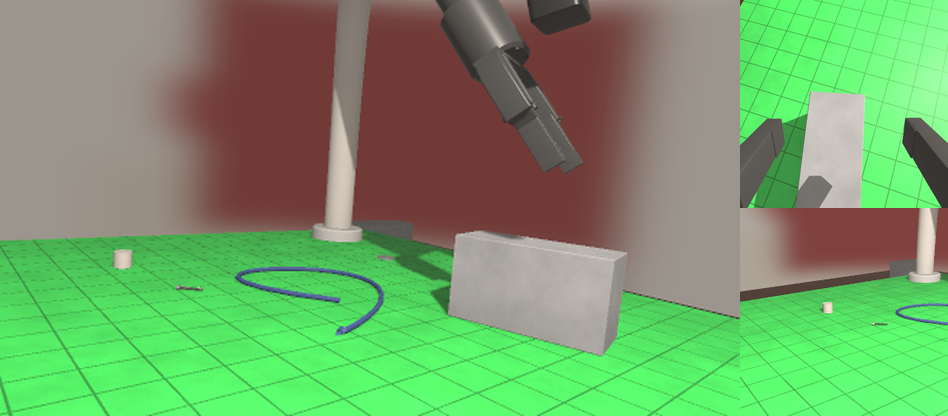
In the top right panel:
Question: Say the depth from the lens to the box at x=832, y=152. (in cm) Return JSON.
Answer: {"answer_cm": 18.6}

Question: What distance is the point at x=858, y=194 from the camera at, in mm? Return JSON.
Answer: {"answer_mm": 175}

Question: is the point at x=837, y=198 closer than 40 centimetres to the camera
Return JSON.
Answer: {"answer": true}

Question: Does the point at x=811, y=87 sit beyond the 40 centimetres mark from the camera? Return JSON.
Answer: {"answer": false}

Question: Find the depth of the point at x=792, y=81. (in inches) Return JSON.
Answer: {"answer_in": 11.5}

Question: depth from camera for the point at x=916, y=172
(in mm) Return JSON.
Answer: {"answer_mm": 255}

